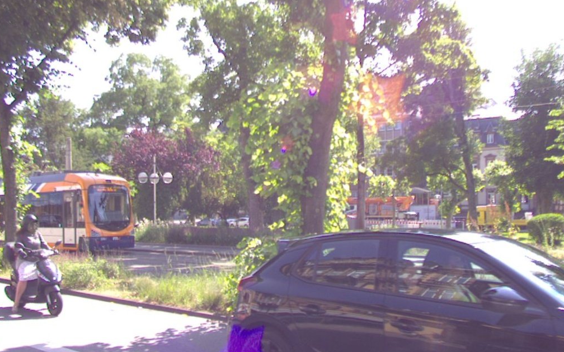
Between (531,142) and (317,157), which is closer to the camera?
(317,157)

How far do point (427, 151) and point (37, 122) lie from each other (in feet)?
99.1

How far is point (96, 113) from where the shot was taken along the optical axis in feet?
207

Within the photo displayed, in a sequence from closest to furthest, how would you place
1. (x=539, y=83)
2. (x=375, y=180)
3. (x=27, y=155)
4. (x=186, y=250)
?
(x=375, y=180) → (x=27, y=155) → (x=186, y=250) → (x=539, y=83)

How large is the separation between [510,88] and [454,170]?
25.2 ft

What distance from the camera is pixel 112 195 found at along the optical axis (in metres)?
22.3

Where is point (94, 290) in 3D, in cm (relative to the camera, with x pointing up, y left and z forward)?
(-231, 388, 1125)

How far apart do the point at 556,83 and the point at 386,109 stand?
35.2 metres

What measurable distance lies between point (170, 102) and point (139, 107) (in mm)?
6382

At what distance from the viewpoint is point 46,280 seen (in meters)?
8.57

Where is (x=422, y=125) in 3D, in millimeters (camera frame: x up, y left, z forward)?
(3606, -10364, 42435)

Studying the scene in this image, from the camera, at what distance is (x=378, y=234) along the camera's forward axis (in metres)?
4.26

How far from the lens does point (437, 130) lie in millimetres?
43986

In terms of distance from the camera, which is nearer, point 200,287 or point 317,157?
point 317,157

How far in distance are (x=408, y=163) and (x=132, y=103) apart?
1536 inches

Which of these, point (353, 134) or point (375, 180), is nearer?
point (353, 134)

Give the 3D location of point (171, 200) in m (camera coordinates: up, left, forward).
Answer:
(-1.67, 7.76, 38.79)

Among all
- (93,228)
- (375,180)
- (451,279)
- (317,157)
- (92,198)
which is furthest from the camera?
(92,198)

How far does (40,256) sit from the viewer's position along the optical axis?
884 cm

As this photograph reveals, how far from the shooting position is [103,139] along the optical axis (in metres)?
55.9

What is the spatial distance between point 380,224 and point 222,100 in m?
25.7

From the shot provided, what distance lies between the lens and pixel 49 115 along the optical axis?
43816 millimetres

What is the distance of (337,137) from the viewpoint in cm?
888
